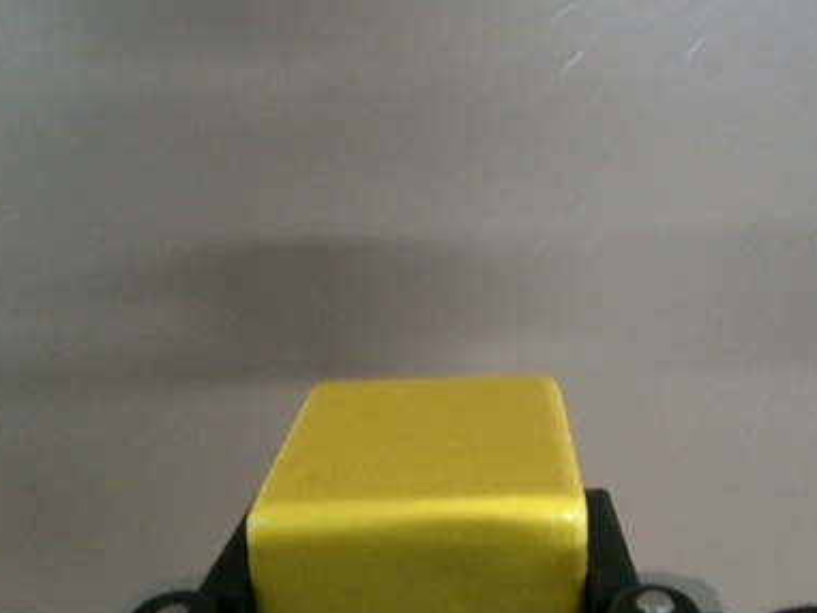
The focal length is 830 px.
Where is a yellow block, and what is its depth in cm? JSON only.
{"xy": [419, 521], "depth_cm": 11.9}
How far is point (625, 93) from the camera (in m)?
0.26
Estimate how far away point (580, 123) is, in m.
0.26
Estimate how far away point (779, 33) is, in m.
0.25
